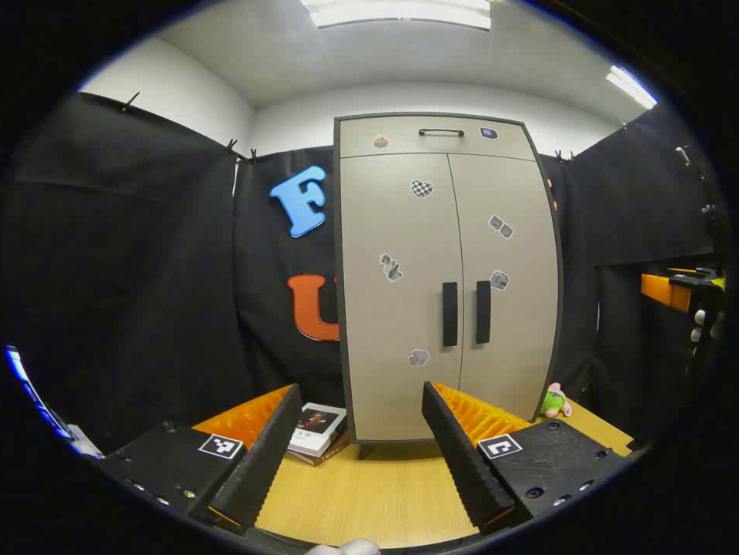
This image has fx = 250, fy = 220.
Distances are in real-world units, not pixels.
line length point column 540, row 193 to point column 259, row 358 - 125.0 centimetres.
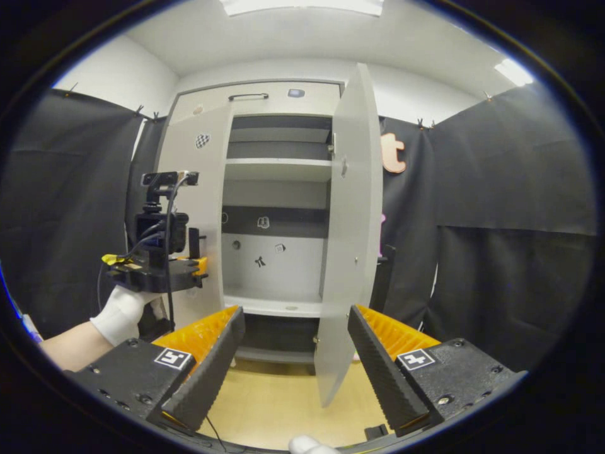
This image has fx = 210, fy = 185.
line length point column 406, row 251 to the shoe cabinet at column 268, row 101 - 103.9 centimetres.
